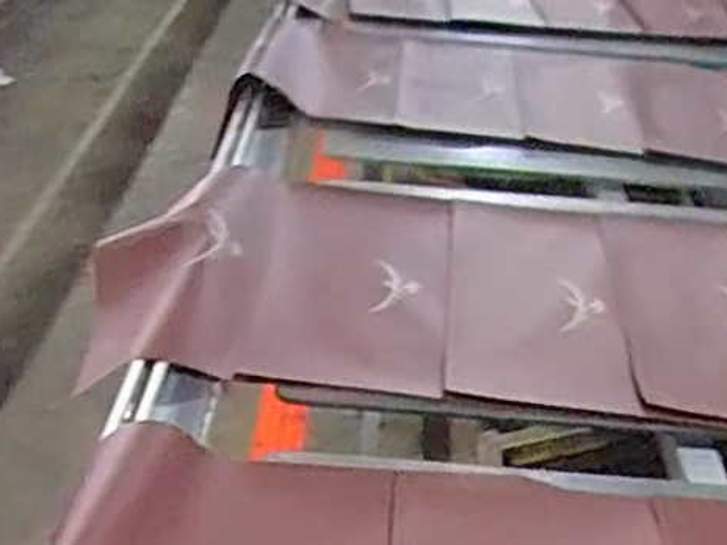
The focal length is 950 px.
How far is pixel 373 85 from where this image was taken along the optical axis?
1.388 m

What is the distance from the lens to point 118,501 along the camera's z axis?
70.5 centimetres

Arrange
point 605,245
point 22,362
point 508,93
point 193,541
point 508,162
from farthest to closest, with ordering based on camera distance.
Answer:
point 22,362
point 508,93
point 508,162
point 605,245
point 193,541

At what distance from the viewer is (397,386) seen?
865 millimetres

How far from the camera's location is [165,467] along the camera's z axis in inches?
29.20

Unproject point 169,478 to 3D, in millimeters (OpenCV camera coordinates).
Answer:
(-149, 159, 735)

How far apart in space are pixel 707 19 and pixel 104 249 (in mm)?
1252

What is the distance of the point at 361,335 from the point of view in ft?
3.192

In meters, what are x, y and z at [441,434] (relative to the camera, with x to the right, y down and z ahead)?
(0.070, 0.147, 0.861)

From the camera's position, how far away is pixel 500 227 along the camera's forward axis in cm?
112.7

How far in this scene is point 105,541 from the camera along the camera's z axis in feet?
2.226

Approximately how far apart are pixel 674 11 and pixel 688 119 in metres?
0.519

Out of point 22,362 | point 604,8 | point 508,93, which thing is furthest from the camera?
point 22,362

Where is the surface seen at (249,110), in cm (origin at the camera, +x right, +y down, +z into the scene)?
(-15.0, -21.5, 126.0)

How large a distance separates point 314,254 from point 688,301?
0.401 meters

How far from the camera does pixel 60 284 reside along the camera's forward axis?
2121 millimetres

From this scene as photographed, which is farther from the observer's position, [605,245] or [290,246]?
[605,245]

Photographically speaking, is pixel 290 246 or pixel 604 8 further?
pixel 604 8

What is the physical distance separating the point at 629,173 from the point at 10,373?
55.87 inches

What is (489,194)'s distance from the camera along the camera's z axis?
1.173 m

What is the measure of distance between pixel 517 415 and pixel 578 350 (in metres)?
0.122

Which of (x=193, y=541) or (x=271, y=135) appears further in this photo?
(x=271, y=135)

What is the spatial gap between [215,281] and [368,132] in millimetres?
443
